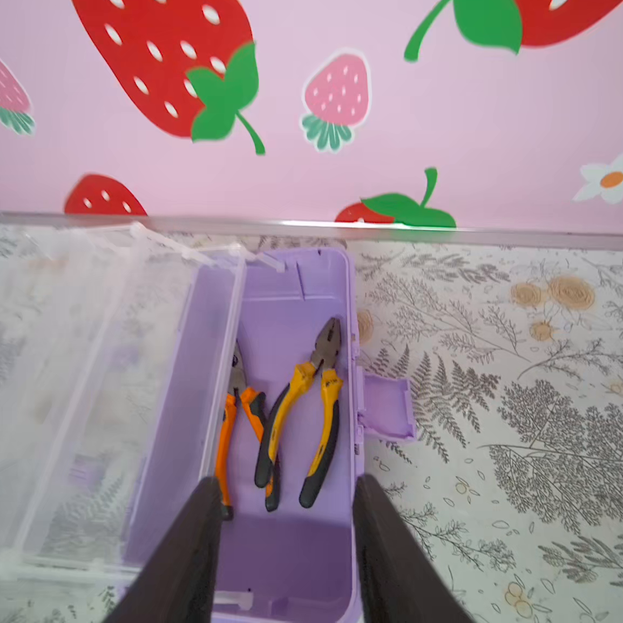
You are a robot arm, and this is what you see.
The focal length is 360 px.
how much do we shift the wrist sideways to center the fingers on the lilac box near (302, 289)
(Unit: m) Digits only. Use signs: + is right.
Answer:
0.020
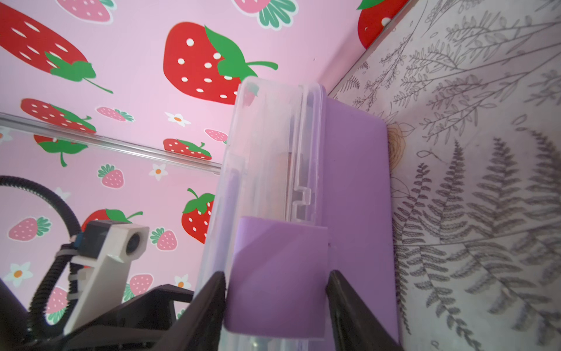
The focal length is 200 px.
how much do we shift the wrist sideways to center the fingers on the purple latch near (279, 243)
(Unit: m) Digits only. Count right as positive.
Answer:
0.002
